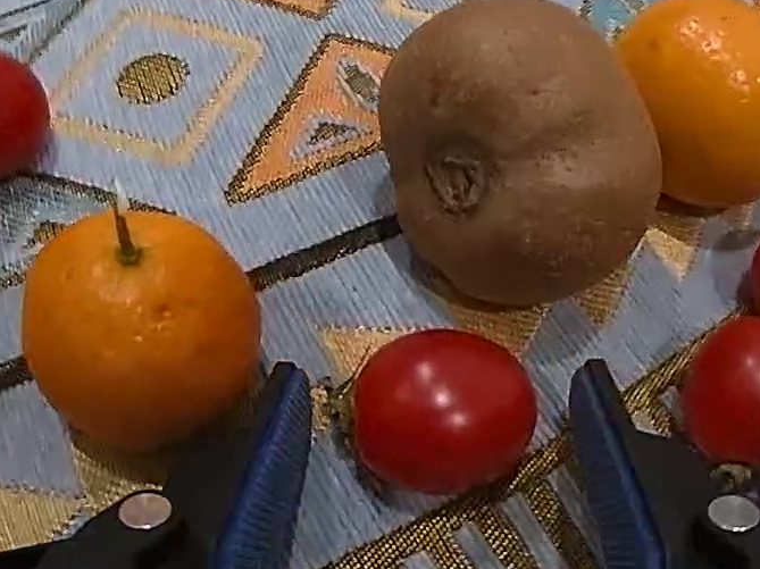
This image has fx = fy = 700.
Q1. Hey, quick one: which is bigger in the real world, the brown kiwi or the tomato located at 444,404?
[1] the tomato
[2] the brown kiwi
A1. 2

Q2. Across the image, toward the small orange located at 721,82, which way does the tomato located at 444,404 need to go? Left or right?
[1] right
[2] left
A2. 1

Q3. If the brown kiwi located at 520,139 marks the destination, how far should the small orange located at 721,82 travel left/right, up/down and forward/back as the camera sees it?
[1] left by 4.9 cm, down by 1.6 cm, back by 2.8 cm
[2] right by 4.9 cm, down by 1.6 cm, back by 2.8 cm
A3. 1

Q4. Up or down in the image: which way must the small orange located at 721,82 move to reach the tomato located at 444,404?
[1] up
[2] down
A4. 2

